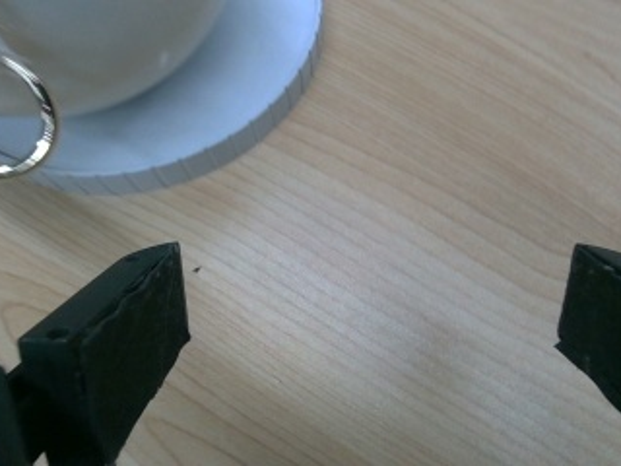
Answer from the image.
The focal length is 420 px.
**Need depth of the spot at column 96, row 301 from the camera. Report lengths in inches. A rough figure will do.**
3 in

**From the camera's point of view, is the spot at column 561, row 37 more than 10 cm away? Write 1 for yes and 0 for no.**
1

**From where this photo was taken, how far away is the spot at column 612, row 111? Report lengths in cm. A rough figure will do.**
17 cm

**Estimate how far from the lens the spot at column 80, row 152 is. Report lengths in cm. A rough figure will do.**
16 cm

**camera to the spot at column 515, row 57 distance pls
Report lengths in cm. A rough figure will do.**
19 cm

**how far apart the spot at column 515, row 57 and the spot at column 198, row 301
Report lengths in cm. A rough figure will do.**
17 cm

